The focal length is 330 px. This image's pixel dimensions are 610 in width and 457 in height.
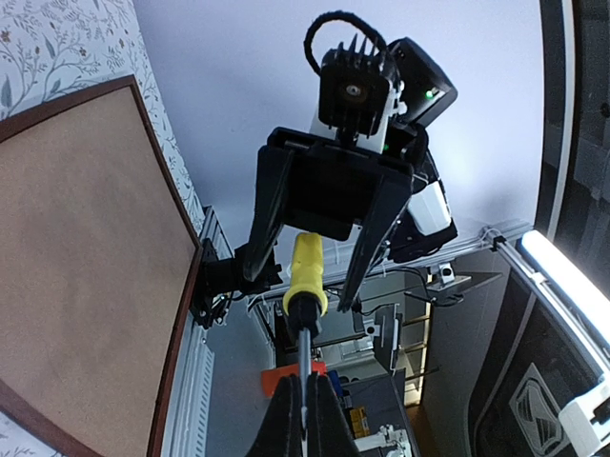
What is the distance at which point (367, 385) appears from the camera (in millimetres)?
3567

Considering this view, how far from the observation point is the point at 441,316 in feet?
15.553

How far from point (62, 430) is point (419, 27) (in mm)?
825

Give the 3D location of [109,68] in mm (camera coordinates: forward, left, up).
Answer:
(368, 273, 221)

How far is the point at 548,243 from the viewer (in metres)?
0.642

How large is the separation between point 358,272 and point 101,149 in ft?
1.061

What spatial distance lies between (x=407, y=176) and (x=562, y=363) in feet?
10.530

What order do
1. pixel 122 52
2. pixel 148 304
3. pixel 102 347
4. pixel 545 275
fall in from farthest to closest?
pixel 545 275, pixel 122 52, pixel 148 304, pixel 102 347

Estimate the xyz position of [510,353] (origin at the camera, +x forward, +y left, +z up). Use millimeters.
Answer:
(2877, -2291, -1426)

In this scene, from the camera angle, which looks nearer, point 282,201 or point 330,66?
point 330,66

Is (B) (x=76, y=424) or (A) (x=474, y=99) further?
(A) (x=474, y=99)

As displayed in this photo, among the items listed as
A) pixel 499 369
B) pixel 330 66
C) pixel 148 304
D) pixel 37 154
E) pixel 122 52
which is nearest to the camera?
pixel 330 66

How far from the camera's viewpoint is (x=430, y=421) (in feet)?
17.632

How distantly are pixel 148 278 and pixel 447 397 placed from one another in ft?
19.297

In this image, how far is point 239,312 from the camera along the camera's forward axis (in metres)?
0.763

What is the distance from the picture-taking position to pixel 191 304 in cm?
48.6

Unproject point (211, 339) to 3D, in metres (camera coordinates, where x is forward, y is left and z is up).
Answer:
(0.540, 0.162, -0.206)

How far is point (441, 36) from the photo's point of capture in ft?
1.917

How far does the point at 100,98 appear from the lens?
33.1cm

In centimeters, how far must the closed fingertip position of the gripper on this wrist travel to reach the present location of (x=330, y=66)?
13.7

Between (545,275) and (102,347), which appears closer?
(102,347)

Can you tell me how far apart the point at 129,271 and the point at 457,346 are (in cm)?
499.4

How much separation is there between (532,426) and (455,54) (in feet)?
12.432

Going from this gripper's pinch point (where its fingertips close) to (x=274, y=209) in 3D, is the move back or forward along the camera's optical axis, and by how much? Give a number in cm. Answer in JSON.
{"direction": "forward", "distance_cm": 9.7}

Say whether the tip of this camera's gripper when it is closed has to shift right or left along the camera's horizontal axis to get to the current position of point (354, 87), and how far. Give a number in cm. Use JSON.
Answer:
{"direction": "right", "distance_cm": 2.6}

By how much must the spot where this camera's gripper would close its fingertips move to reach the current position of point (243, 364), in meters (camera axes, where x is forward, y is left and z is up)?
(0.584, 0.132, -0.263)

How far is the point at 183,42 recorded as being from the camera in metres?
0.545
